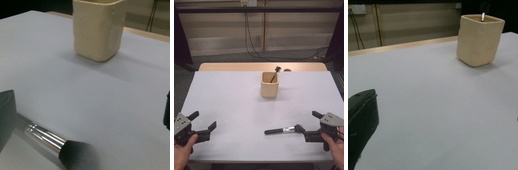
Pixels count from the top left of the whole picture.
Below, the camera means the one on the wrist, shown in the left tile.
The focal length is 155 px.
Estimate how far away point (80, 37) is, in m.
0.296
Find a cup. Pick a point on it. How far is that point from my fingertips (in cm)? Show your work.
Where the fingertips would meet: at (88, 93), depth ≈ 11.2 cm
Cup: at (98, 28), depth ≈ 26.1 cm
Ahead = object depth − fingertip depth = 26.1 − 11.2 = 14.9 cm
Right of the fingertips ≈ 2.9 cm
Down from the fingertips ≈ -10.2 cm
Distance = √(ahead² + right² + down²) = √(14.9² + 2.9² + (-10.2)²) = 18.3 cm
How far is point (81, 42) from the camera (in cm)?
30.3
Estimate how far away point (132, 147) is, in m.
0.171
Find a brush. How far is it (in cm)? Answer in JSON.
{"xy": [47, 136], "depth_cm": 17.6}
